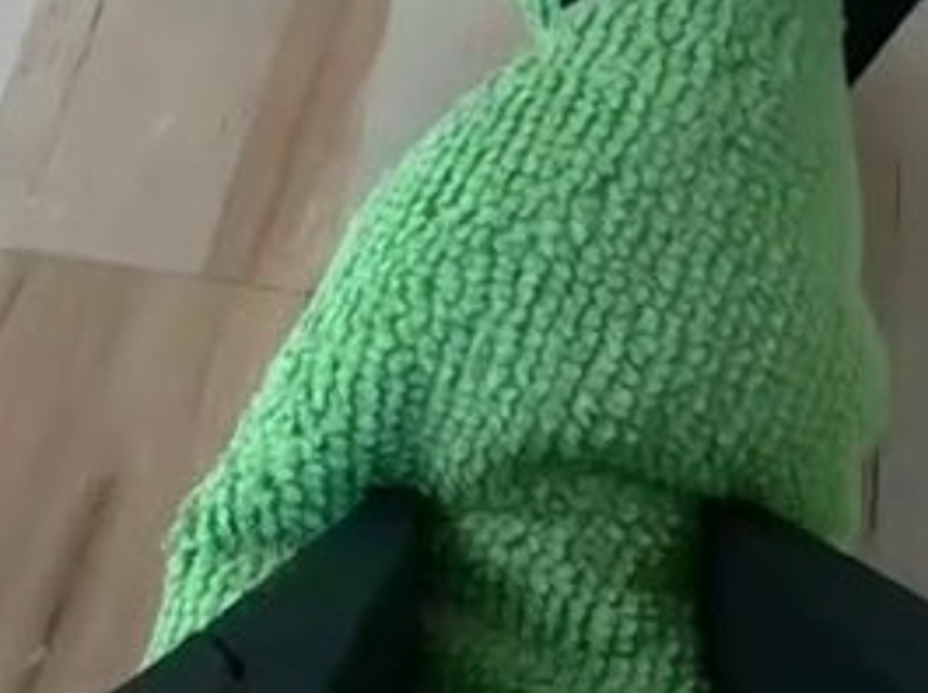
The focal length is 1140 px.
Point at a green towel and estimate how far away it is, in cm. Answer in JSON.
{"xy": [583, 358], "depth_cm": 10.0}
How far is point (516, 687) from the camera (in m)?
0.097
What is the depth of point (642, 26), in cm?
10.9
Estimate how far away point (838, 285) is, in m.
0.108
